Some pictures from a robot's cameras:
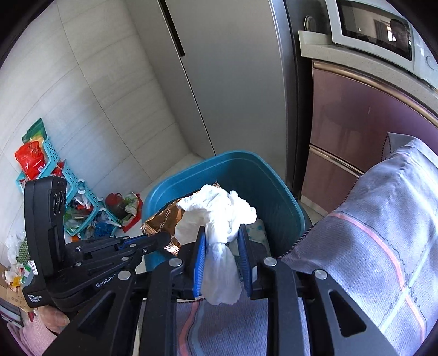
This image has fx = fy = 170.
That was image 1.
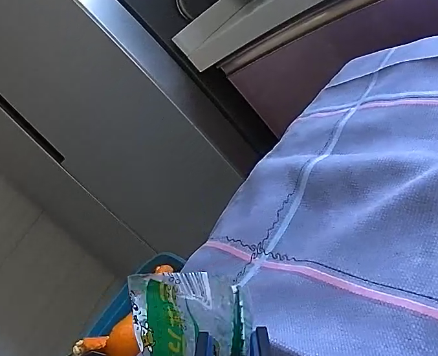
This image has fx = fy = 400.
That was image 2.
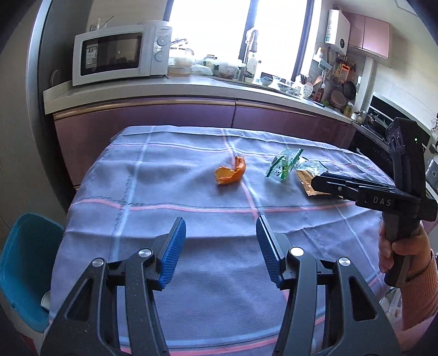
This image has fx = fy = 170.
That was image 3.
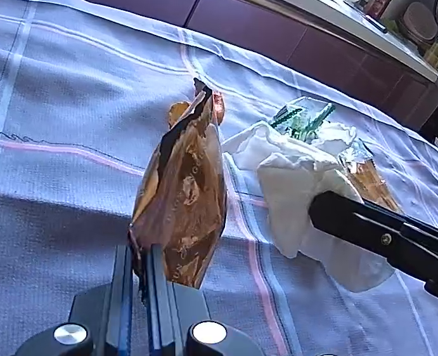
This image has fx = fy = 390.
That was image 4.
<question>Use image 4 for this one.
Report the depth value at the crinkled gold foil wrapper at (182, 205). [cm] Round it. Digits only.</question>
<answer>13</answer>
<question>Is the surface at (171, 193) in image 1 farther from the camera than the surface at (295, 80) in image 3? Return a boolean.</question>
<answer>false</answer>
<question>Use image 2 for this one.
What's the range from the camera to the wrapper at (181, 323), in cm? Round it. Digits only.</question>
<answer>13</answer>
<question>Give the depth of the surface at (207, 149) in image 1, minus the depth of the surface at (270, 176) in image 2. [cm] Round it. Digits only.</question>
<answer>82</answer>
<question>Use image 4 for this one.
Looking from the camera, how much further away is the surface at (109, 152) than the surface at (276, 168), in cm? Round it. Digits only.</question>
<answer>6</answer>
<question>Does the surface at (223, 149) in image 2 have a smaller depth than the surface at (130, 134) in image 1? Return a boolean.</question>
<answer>true</answer>
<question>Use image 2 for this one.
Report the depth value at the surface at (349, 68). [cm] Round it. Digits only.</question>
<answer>38</answer>
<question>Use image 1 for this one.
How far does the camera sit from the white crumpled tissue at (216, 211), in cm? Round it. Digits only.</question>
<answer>12</answer>
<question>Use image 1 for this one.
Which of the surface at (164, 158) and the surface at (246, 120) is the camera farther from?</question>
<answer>surface at (164, 158)</answer>
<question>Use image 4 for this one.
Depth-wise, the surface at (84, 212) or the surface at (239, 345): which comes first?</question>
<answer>surface at (239, 345)</answer>
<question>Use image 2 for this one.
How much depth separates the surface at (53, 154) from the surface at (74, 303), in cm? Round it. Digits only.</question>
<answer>35</answer>
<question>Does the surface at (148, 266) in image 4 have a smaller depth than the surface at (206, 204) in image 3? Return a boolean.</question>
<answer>true</answer>
